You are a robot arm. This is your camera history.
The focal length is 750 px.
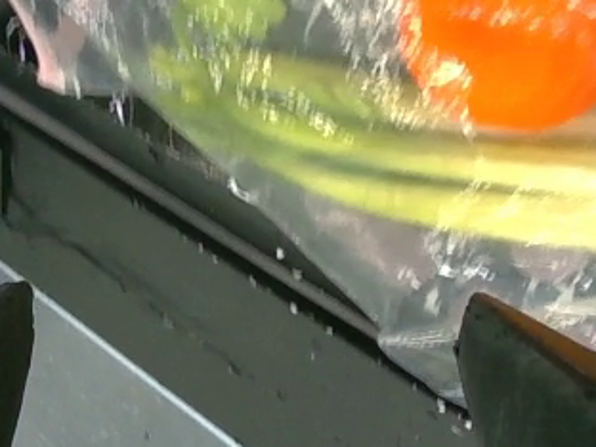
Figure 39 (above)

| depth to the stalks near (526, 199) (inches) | 10.1 |
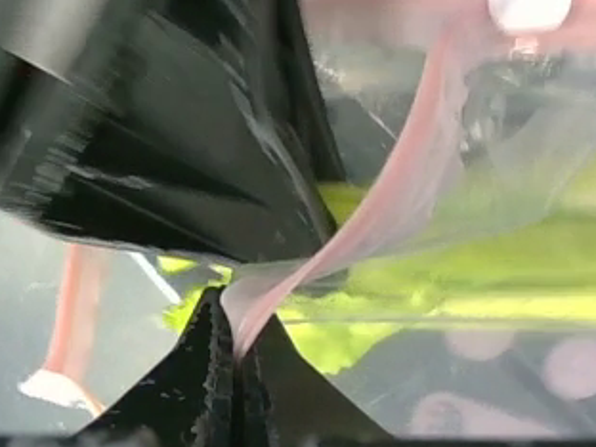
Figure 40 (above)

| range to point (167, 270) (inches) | 17.4 |
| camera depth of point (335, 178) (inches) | 7.4 |
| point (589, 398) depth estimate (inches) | 13.6 |
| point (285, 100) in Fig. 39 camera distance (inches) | 13.0 |
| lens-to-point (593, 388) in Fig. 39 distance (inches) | 3.8 |
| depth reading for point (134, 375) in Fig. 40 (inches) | 18.9 |
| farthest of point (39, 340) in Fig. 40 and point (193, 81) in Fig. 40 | point (39, 340) in Fig. 40 |
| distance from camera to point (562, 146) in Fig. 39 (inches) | 9.6 |
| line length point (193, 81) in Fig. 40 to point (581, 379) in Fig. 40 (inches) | 10.7 |
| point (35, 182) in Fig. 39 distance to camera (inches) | 18.3 |
